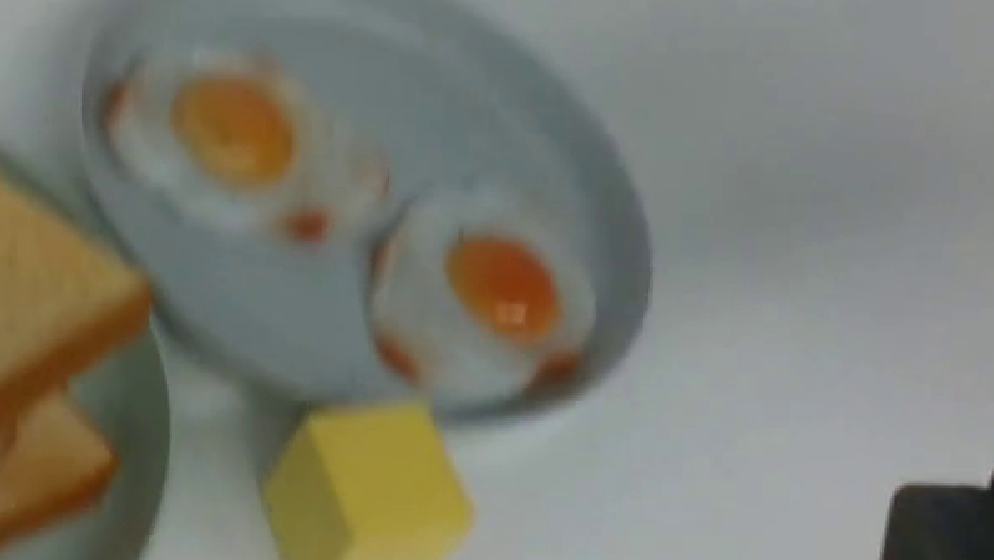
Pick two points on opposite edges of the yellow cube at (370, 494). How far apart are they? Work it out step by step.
True span ≈ 4.7 cm
Endpoints: (274, 537), (450, 460)
Span in the image = √((450 - 274)² + (537 - 460)²) = 192 px
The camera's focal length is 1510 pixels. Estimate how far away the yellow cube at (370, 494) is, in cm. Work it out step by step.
Depth = focal length × true span / span in the image = 1510 × 4.7 / 192 = 37.0 cm
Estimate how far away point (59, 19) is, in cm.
47.5
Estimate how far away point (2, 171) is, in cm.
40.1
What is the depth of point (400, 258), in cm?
45.3
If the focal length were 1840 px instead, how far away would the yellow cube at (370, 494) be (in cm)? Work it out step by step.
Depth = focal length × true span / span in the image = 1840 × 4.7 / 192 = 45.0 cm
